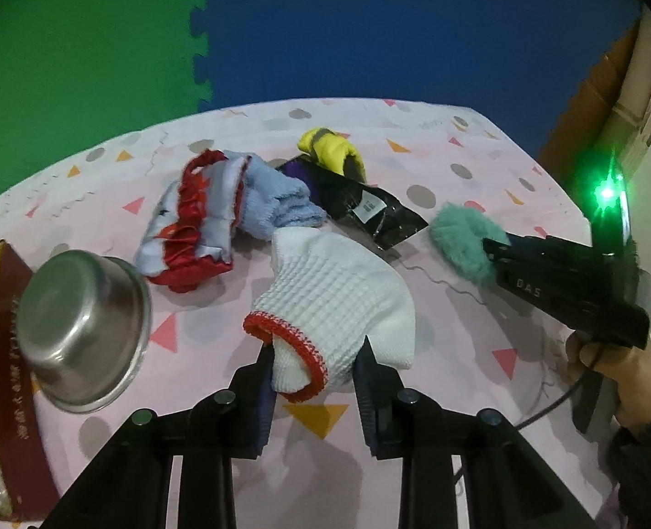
1. Which one is closer to the lens, point column 343, row 420 or point column 288, row 101, in this image?
point column 343, row 420
2. Between point column 427, row 255 and point column 489, row 191, which is at greater depth?
point column 489, row 191
3. What's the z-distance of point column 303, row 71 from the camera? No need to be exact. Don't use digits.
thirty-five centimetres
4. Depth of point column 297, row 447 from the viewer? No need to be exact. Don't use digits.
thirteen centimetres
